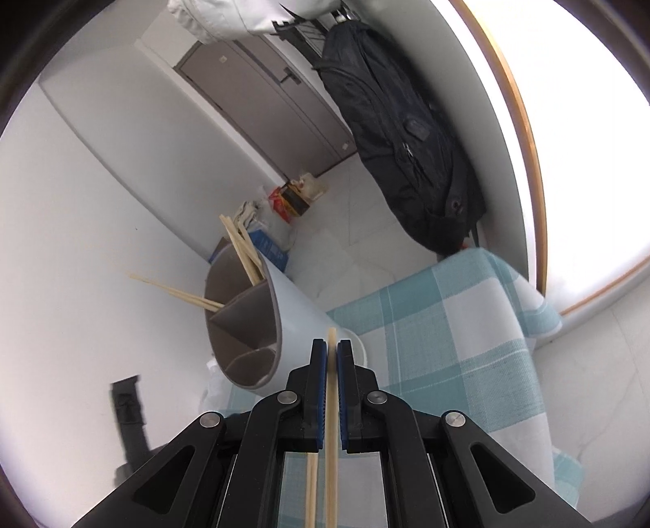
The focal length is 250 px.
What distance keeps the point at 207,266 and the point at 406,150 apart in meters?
1.313

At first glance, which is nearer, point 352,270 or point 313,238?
point 352,270

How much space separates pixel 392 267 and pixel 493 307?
0.764 meters

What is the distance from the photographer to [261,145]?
228.6cm

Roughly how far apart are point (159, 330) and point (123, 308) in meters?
0.205

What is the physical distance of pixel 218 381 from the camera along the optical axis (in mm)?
906

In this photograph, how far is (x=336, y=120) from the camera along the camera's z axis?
207.5cm

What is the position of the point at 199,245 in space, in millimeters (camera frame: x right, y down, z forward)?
(-761, -125, 1396)

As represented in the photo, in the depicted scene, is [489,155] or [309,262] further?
[309,262]

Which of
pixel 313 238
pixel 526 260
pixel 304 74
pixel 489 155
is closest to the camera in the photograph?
pixel 489 155

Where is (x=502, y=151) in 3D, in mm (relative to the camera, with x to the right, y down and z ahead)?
(177, -118, 191)

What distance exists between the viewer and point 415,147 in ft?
1.023

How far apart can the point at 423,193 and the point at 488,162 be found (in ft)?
0.406

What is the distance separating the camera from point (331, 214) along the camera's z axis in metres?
1.629

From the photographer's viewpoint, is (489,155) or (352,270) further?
(352,270)

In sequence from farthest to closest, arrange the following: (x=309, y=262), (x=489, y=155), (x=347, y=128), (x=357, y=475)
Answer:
(x=347, y=128) > (x=309, y=262) > (x=489, y=155) > (x=357, y=475)

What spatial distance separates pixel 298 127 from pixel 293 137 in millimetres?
113

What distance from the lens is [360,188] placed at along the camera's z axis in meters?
1.638

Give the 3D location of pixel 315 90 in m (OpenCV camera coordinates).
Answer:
(-0.100, -1.569, 1.876)

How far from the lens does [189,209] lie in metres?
1.429

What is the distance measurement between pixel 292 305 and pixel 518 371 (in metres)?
0.195

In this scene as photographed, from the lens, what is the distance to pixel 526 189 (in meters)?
0.195

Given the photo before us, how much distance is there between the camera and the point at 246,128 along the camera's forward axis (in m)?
2.157
